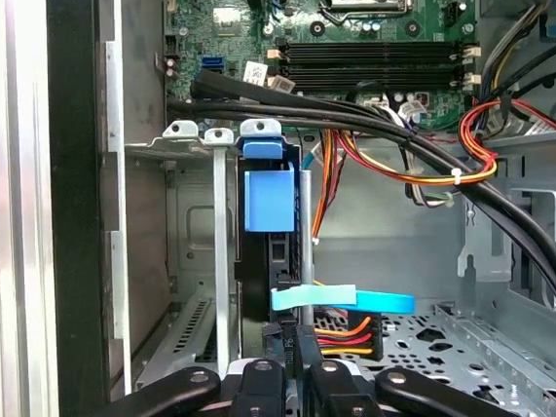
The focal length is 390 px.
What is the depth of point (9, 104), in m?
0.321
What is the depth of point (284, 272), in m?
0.172
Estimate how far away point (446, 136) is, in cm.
30.5
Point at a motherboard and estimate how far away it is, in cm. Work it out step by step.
Pixel: (322, 22)
Endpoints: (165, 38), (474, 38)
Span in the image = 474 − 165 = 309 px
Real span ≈ 24.1 cm
Depth = focal length × real span / span in the image = 390 × 24.1 / 309 = 30.4 cm
